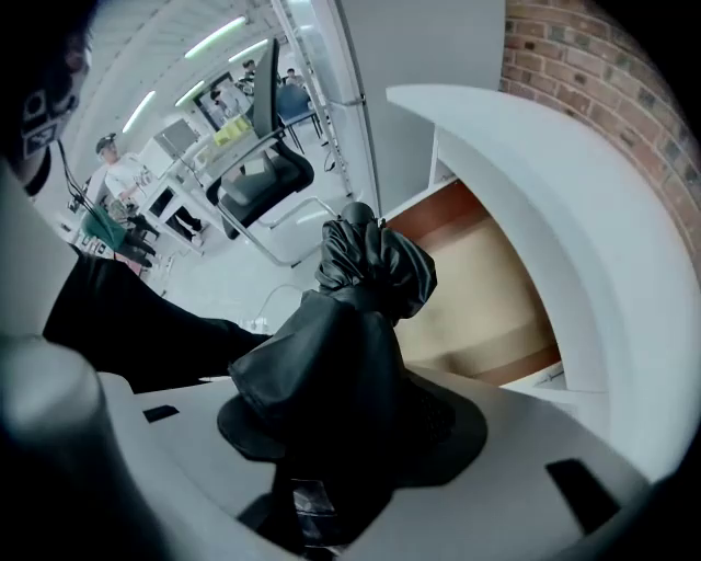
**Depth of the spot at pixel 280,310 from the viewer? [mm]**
921mm.

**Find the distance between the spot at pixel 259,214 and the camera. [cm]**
I'd say 59.9cm.

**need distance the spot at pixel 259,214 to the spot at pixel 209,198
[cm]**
Around 20.3cm.

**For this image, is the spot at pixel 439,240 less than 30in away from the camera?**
Yes.

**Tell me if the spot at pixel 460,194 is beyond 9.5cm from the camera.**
Yes.

